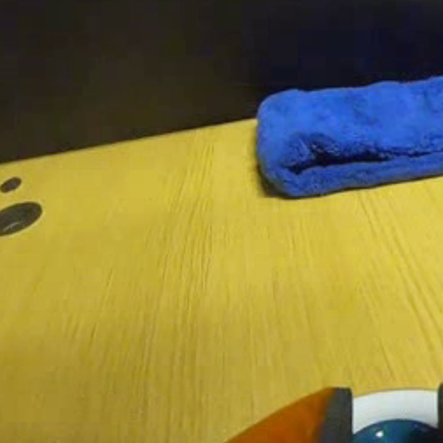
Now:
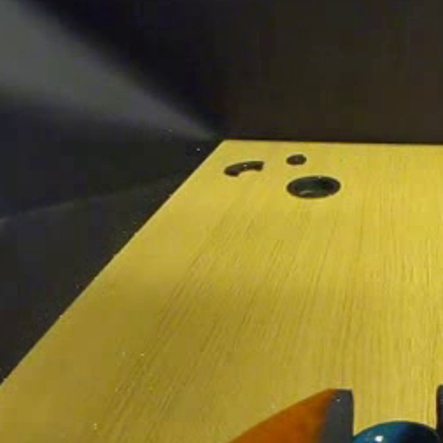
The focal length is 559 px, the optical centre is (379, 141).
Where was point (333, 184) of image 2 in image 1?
[35, 211]
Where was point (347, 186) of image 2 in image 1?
[51, 210]
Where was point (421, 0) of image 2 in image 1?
out of view
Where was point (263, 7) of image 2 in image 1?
out of view
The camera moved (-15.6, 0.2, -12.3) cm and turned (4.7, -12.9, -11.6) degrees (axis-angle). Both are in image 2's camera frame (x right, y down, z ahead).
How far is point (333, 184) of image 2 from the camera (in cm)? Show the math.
In image 1: (35, 211)
Lens distortion: too large to triangulate
Estimated depth ~ 59.0 cm
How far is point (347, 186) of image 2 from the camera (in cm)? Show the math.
In image 1: (51, 210)
Lens distortion: too large to triangulate
Estimated depth ~ 58.6 cm
